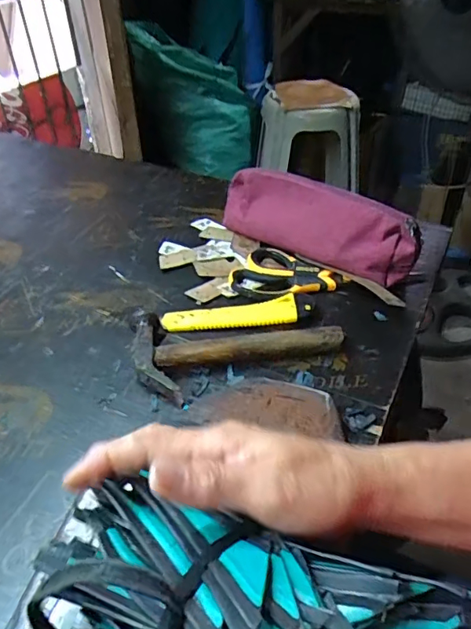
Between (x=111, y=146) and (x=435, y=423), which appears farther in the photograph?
(x=111, y=146)

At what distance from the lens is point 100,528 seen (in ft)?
0.85

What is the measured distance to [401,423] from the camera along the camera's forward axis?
0.81 meters

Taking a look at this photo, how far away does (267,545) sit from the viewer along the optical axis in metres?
0.25

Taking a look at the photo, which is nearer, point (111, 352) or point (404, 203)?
point (111, 352)

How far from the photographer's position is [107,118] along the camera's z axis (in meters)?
2.23

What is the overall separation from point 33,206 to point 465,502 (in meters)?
0.64

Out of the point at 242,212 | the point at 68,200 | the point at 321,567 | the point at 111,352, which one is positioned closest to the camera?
the point at 321,567

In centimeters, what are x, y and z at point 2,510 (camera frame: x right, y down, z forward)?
(-16.1, 13.6, 35.8)

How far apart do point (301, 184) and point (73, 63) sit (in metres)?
1.95

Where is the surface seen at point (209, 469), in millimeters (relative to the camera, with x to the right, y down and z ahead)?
(-12, 71, 239)

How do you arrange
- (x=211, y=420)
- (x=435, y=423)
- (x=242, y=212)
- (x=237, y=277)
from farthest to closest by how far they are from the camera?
1. (x=435, y=423)
2. (x=242, y=212)
3. (x=237, y=277)
4. (x=211, y=420)

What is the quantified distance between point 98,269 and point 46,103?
1800 millimetres

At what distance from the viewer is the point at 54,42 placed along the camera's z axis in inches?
81.37

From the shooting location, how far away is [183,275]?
1.853ft

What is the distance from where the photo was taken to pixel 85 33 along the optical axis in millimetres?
2068

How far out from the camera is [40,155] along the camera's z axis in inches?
32.54

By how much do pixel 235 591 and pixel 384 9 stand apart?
1903 millimetres

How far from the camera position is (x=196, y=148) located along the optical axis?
71.71 inches

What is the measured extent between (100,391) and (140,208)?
0.32 meters

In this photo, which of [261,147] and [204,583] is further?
[261,147]

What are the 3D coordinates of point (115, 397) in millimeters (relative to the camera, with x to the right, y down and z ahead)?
(-101, 70, 438)

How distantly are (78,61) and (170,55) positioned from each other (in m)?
0.58
